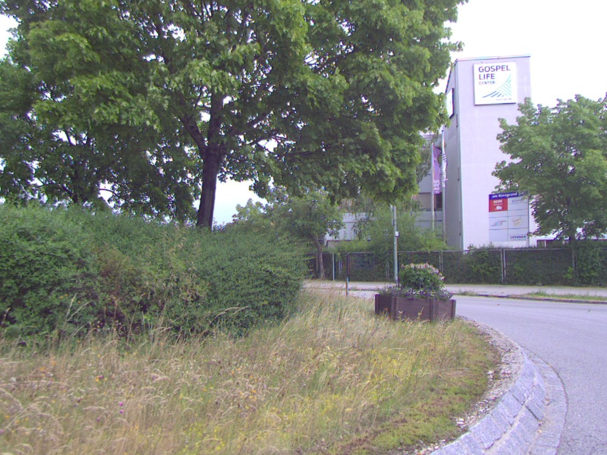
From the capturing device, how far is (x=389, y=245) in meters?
28.3

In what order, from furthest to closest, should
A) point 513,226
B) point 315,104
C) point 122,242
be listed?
point 513,226
point 315,104
point 122,242

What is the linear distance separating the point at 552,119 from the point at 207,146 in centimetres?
1889

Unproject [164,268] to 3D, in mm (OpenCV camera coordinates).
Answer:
(-1727, 481, 6015)

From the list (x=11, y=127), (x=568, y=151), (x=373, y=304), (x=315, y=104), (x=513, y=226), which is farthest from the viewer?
(x=513, y=226)

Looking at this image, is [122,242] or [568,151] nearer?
[122,242]

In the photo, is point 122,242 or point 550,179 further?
point 550,179

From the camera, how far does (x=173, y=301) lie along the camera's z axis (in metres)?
5.76

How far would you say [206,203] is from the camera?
9860 millimetres

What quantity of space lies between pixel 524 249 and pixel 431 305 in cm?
1830

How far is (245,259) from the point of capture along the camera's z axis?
6.80 meters

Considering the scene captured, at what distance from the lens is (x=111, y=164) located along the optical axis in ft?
49.7

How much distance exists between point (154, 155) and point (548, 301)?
1250 centimetres

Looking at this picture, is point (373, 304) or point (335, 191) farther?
point (373, 304)

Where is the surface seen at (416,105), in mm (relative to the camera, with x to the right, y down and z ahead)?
(1910, -2005, 8694)

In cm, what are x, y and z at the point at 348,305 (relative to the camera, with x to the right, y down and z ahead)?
(74, 128, 859)

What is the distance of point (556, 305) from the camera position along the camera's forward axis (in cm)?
1466

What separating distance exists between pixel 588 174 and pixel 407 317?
17146mm

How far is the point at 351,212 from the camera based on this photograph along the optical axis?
49.7 meters

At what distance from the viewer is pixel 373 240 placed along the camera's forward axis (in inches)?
1137

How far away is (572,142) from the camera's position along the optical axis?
2356 cm

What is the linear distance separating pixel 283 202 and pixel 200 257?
24.8 metres

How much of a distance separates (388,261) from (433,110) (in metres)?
20.2
